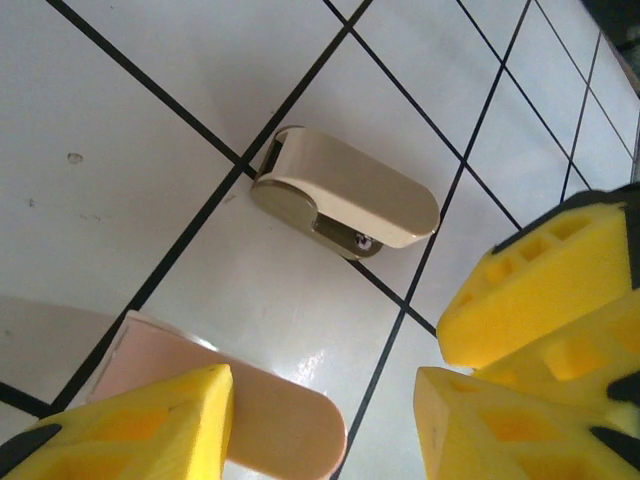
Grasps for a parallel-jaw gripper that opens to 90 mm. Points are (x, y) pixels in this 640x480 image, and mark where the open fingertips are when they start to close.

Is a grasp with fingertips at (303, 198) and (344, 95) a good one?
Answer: No

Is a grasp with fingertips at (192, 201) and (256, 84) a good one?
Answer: No

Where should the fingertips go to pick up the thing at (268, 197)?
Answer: [[310, 287], [341, 125]]

